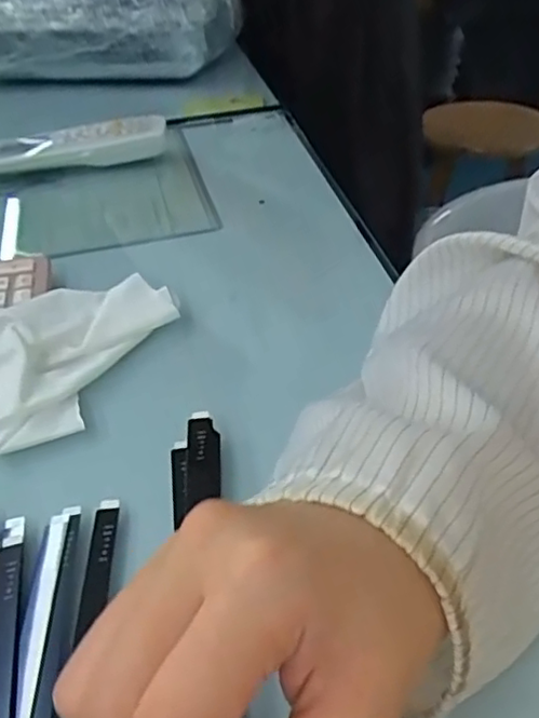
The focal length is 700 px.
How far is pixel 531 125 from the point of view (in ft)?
4.653

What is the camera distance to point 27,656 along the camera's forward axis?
25.0 cm

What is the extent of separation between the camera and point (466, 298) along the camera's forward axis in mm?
319

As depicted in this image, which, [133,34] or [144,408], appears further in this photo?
[144,408]

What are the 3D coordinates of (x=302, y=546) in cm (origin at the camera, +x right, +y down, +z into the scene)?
(0.8, 4.5, 16.2)

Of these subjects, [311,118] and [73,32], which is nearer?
[73,32]

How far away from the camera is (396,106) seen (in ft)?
3.453

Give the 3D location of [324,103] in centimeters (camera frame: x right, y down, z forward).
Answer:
(7.0, -32.3, 92.3)

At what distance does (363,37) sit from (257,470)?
0.616m

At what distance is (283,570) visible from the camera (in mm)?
156

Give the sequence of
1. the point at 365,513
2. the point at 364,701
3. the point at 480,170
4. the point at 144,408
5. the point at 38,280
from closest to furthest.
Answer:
1. the point at 364,701
2. the point at 365,513
3. the point at 38,280
4. the point at 144,408
5. the point at 480,170

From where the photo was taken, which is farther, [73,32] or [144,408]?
[144,408]

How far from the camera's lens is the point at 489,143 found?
1.394 meters

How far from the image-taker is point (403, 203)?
119.7cm

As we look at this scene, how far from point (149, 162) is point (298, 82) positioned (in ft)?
1.137

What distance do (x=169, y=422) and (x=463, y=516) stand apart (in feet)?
2.570

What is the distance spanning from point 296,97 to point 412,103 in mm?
272

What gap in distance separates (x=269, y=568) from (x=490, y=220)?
93.2 centimetres

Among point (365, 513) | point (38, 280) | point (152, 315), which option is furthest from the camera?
point (38, 280)

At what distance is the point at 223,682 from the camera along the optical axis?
0.146 metres

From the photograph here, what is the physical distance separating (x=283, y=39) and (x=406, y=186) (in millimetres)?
386

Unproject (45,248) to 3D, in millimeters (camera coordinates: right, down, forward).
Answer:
(-217, -106, 686)

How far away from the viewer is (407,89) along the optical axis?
1045 mm
